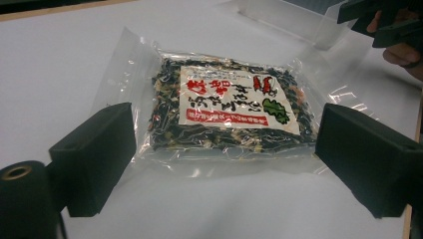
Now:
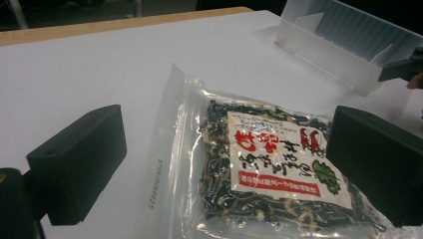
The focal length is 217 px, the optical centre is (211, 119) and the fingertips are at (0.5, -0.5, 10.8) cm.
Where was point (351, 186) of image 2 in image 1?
[301, 117]
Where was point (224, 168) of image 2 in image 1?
[174, 109]
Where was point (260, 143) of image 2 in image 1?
[212, 88]
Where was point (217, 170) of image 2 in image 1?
[167, 111]
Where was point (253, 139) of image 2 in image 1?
[205, 85]
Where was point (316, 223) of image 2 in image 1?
[261, 146]
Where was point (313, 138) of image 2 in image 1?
[266, 82]
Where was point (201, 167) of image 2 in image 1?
[151, 110]
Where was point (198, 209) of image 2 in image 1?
[147, 142]
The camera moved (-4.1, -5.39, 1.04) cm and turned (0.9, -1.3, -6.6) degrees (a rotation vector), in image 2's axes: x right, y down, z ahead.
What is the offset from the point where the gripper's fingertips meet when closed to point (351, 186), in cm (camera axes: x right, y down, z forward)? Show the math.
Same point in image 1: (301, 117)
Lens distortion: small
Without the rotation = (301, 117) rotated by (-0.9, 1.3, 6.6) degrees = (306, 131)
Shift in y = 131 - 186 = -55 px
Pixels from centre = 131 - 119 = 12 px
Depth = (focal length × move down - pixels from centre × move ahead) / shift = (217 × (-5.39) - 12 × 1.04) / (-55) = (-1169.63 - 12.48) / (-55) = -1182.11 / (-55) = 21.5 cm
Right of the camera = (x - centre x) × depth / focal length = (351 - 211) × 21.5 / 217 = 13.9 cm
Down from the camera = (y - centre y) × depth / focal length = (186 - 119) × 21.5 / 217 = 6.6 cm
From the fingertips = (right, down, depth) - fingertips = (13.9, 6.6, 21.5) - (0.5, -0.5, 10.8) = (13.4, 7.1, 10.7) cm
Between the fingers? no
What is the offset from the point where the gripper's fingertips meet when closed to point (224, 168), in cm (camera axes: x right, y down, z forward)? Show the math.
Same point in image 1: (174, 109)
Lens distortion: small
Without the rotation = (174, 109) rotated by (-0.9, 1.3, 6.6) degrees = (180, 109)
Shift in y = 109 - 168 = -59 px
Pixels from centre = 109 - 119 = -10 px
Depth = (focal length × move down - pixels from centre × move ahead) / shift = (217 × (-5.39) - (-10) × 1.04) / (-59) = (-1169.63 - (-10.4)) / (-59) = -1159.23 / (-59) = 19.6 cm
Right of the camera = (x - centre x) × depth / focal length = (224 - 211) × 19.6 / 217 = 1.2 cm
Down from the camera = (y - centre y) × depth / focal length = (168 - 119) × 19.6 / 217 = 4.4 cm
From the fingertips = (right, down, depth) - fingertips = (1.2, 4.4, 19.6) - (0.5, -0.5, 10.8) = (0.7, 4.9, 8.8) cm
Between the fingers? no
